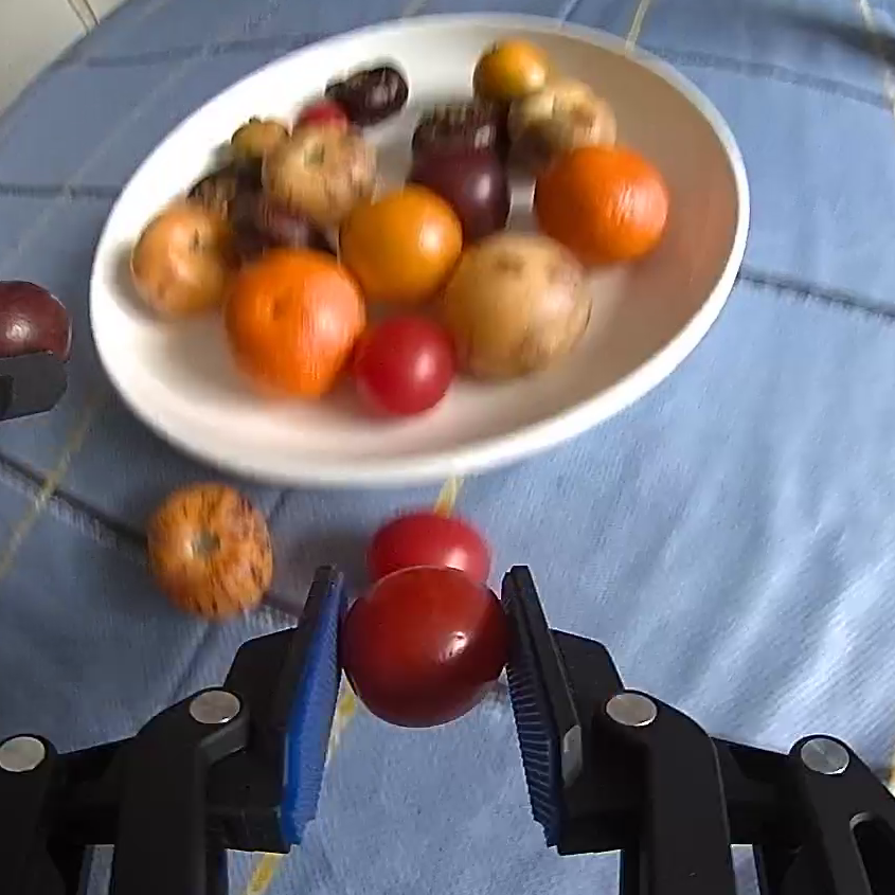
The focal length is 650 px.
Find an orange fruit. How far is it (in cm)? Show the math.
Location: (294, 318)
Opposite edges: (258, 383), (323, 254)
Apparent size = √((323 - 258)² + (383 - 254)²) = 144 px
Real size ≈ 4.5 cm
Distance = focal length × real size / apparent size = 650 × 4.5 / 144 = 20.3 cm
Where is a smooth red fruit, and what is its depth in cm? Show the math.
Location: (418, 538)
Opposite edges: (370, 544), (488, 547)
Apparent size = √((488 - 370)² + (547 - 544)²) = 118 px
Real size ≈ 3.1 cm
Distance = focal length × real size / apparent size = 650 × 3.1 / 118 = 17.1 cm
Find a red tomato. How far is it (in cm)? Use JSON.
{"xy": [424, 638], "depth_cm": 10.4}
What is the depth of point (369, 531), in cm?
20.2
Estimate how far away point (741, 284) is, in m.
0.220
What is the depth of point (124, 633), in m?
0.199
